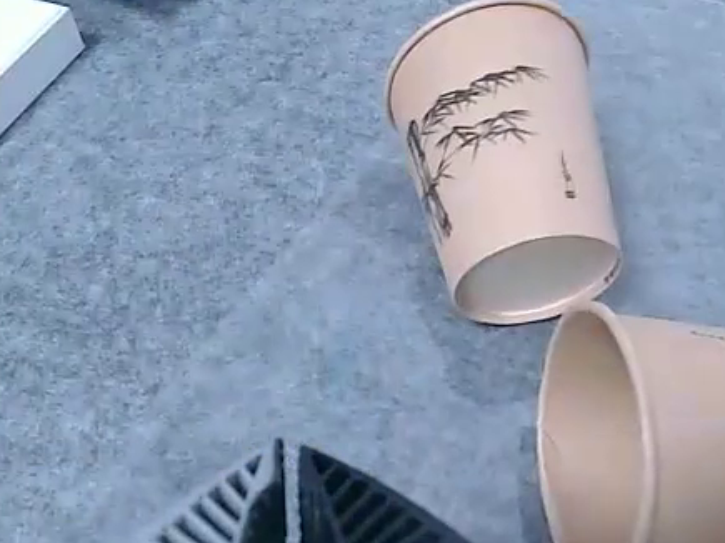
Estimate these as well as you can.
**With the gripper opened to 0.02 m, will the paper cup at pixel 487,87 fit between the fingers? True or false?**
false

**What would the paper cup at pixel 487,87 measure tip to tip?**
0.105 m

